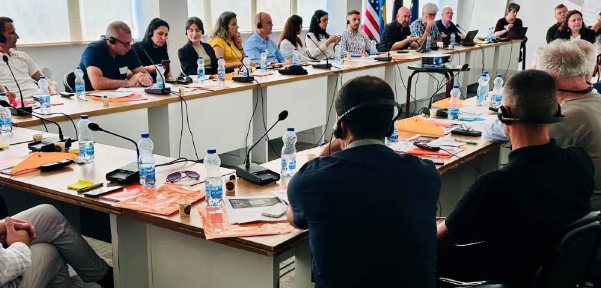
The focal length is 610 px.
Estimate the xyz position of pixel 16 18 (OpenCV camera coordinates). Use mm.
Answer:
(-2856, -1260, 6088)

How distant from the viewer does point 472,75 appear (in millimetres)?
9064

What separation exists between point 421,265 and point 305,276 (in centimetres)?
142

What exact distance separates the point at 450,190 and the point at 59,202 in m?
2.18

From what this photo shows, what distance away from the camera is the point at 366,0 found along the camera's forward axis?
36.2 feet

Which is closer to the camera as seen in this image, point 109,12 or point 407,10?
point 109,12

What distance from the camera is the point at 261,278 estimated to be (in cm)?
183

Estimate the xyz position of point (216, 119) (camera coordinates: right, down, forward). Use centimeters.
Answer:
(-63, -18, 461)

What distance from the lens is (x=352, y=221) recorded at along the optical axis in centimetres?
144

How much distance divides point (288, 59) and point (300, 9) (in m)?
3.06

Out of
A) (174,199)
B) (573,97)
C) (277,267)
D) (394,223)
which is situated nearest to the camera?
(394,223)

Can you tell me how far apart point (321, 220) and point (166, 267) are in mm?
791

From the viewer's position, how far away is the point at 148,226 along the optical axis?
2050 mm

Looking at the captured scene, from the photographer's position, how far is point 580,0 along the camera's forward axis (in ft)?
36.9

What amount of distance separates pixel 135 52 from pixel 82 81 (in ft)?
2.33

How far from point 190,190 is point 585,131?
4.94 feet

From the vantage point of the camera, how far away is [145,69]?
4920mm

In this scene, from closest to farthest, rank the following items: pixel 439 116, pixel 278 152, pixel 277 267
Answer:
pixel 277 267 → pixel 439 116 → pixel 278 152

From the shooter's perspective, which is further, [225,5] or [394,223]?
[225,5]

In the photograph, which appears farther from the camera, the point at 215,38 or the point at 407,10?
the point at 407,10

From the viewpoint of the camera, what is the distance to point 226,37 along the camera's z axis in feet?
20.4

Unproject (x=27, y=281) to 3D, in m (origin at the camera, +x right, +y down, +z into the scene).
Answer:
(-0.86, 0.44, 1.88)

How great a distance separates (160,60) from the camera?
18.1ft
